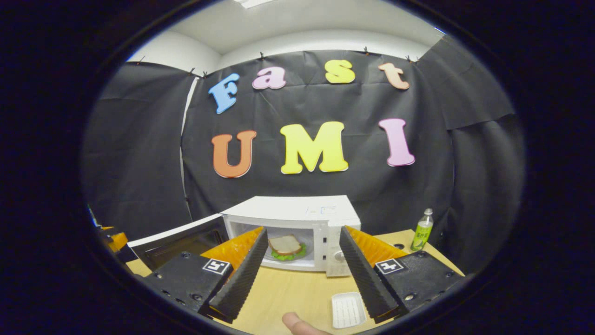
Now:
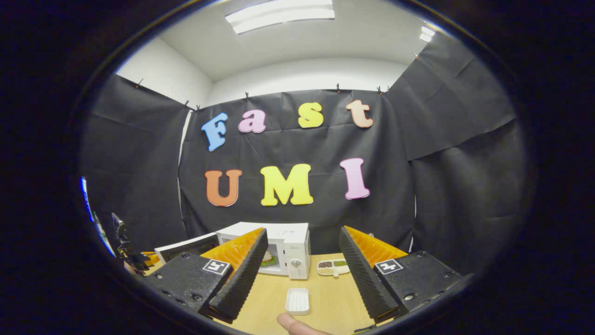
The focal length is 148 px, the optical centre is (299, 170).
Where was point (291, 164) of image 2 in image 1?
[319, 122]
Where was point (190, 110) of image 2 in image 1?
[196, 77]
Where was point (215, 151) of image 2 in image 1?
[224, 113]
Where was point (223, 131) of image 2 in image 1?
[234, 91]
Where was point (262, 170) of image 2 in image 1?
[282, 129]
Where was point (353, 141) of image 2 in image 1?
[391, 101]
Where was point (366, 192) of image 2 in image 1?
[411, 159]
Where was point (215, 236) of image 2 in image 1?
[221, 219]
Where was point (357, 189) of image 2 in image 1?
[400, 154]
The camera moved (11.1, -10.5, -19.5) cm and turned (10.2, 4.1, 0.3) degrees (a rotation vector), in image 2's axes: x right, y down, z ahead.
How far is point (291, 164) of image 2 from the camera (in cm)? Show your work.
Same point in image 1: (319, 122)
Lens distortion: too large to triangulate
Estimated depth ≈ 100.9 cm
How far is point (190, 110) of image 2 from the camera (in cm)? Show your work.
Same point in image 1: (196, 77)
Lens distortion: too large to triangulate
Estimated depth ≈ 98.4 cm
